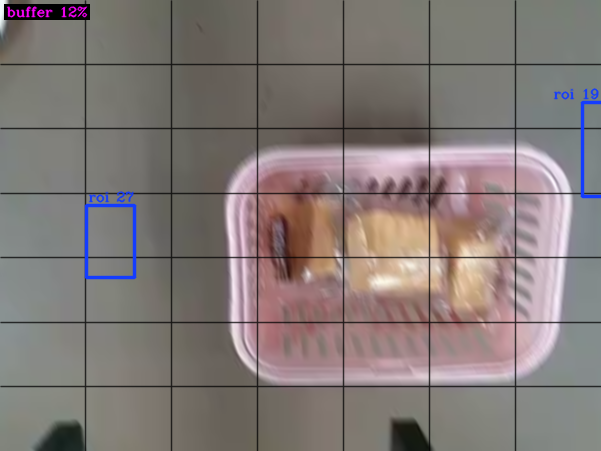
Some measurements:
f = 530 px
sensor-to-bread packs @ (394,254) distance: 18.5 in
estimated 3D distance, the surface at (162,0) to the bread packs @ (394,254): 13.3 in
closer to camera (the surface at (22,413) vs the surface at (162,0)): the surface at (162,0)
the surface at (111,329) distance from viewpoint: 23.5 in
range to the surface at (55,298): 23.1 in
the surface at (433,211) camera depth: 21.8 in
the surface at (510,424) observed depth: 25.0 in
